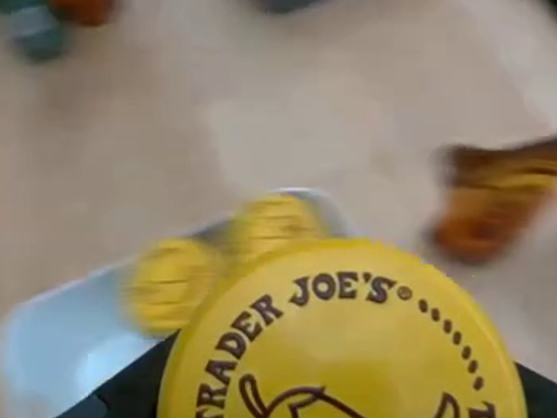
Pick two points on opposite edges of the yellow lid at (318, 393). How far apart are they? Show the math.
True span ≈ 4.6 cm
Opposite edges: (160, 393), (522, 393)
Span in pixels = 522 - 160 = 362 px
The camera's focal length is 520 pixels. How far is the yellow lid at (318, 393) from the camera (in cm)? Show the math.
Distance = focal length × true span / span in pixels = 520 × 4.6 / 362 = 6.6 cm
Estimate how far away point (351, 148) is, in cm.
39.0
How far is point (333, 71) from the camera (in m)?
0.420
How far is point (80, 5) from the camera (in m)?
0.449
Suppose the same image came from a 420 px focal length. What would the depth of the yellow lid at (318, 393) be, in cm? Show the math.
Distance = focal length × true span / span in pixels = 420 × 4.6 / 362 = 5.3 cm
